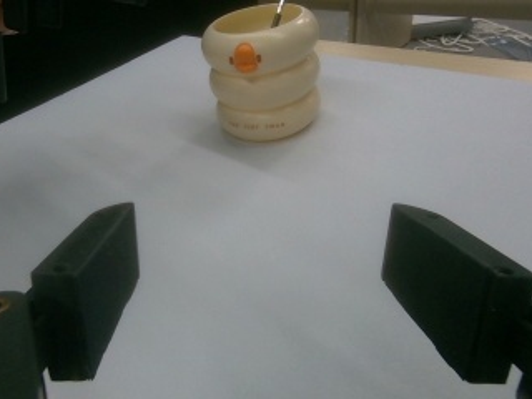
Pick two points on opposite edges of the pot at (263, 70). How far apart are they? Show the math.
Actual size ≈ 9.6 cm
Edge pixels: (209, 80), (318, 65)
Size in pixels = √((318 - 209)² + (80 - 65)²) = 110 px
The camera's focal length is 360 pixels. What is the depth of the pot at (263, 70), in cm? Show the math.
Depth = focal length · actual size / size in pixels = 360 · 9.6 / 110 = 31.4 cm
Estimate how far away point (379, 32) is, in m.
1.677
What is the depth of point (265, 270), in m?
0.232
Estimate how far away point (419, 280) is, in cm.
8.6
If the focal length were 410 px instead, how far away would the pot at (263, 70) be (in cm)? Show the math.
Depth = focal length · actual size / size in pixels = 410 · 9.6 / 110 = 35.8 cm
